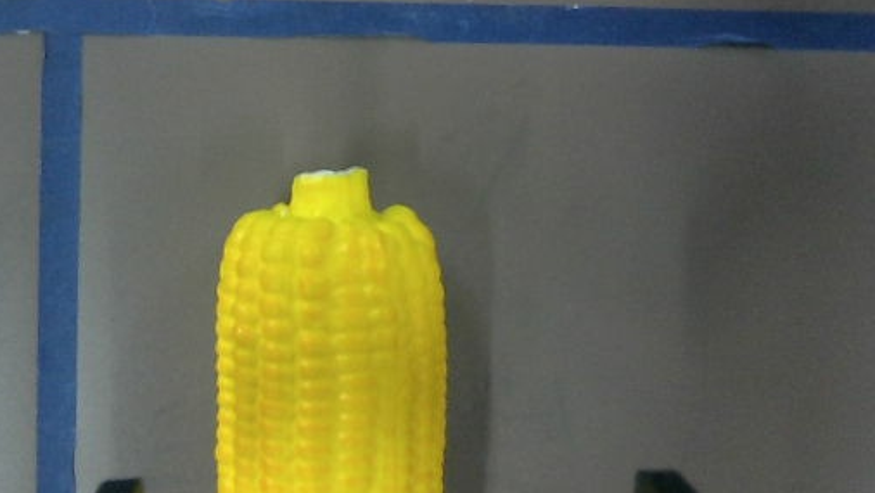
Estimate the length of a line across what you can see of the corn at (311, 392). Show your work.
Actual size: about 4.9 cm
Opposite edges: (218, 392), (443, 392)
Apparent size = 443 - 218 = 225 px
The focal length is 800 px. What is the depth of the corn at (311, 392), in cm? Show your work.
Depth = focal length * actual size / apparent size = 800 * 4.9 / 225 = 17.4 cm
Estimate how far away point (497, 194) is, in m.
0.207
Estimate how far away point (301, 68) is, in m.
0.204
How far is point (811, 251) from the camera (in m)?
0.210
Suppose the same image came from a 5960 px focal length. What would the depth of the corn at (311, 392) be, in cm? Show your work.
Depth = focal length * actual size / apparent size = 5960 * 4.9 / 225 = 129.8 cm
